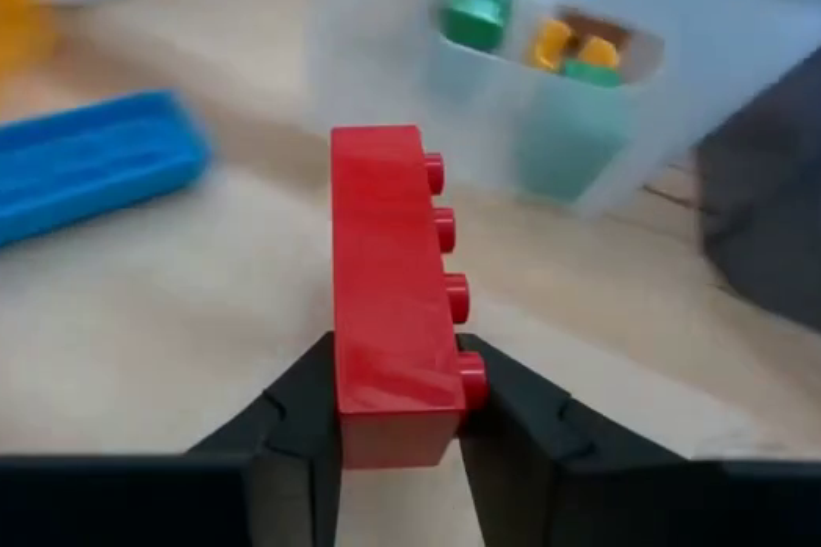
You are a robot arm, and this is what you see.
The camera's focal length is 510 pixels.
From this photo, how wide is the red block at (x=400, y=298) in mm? 23
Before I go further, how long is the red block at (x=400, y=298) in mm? 67
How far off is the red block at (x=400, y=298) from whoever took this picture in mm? 85
